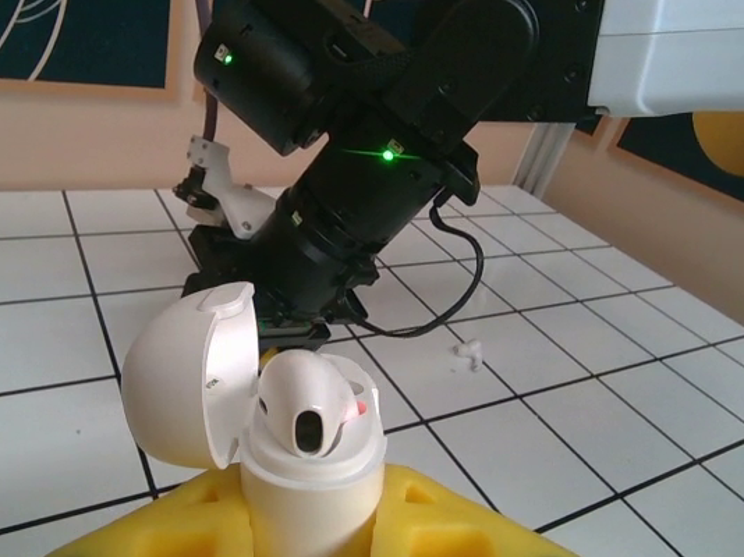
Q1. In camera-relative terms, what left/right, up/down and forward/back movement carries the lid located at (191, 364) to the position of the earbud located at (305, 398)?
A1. 0.6 inches right, 0.2 inches down, 0.0 inches forward.

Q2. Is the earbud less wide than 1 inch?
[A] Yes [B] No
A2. [A] Yes

